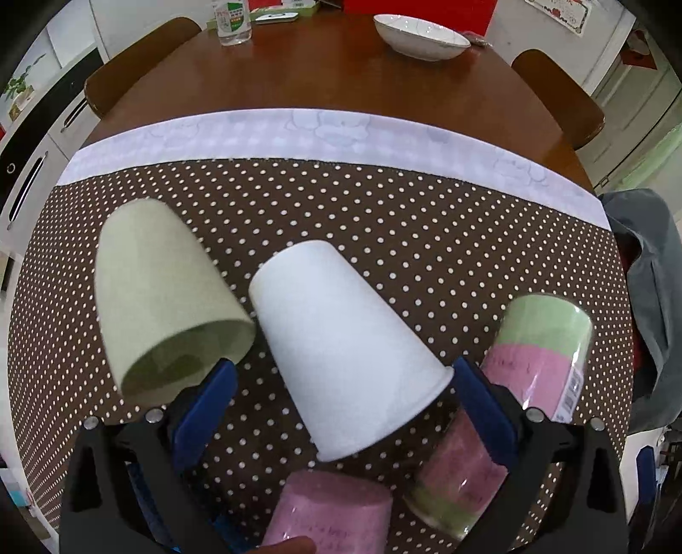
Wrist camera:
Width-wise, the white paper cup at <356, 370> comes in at 5.6 cm.
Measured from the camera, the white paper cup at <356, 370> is 9.1 cm away.
